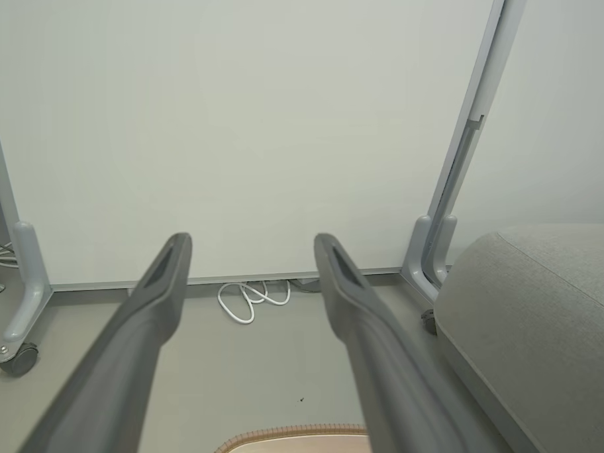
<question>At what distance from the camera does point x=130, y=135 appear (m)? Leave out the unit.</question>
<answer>0.589</answer>
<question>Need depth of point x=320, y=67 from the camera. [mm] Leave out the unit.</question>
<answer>636</answer>
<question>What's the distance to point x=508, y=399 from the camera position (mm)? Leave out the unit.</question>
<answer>531</answer>
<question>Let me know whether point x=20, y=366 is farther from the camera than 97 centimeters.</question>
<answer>nope</answer>
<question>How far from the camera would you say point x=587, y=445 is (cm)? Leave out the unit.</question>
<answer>41.9</answer>
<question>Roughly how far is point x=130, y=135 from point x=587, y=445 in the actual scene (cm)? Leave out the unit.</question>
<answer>83.5</answer>
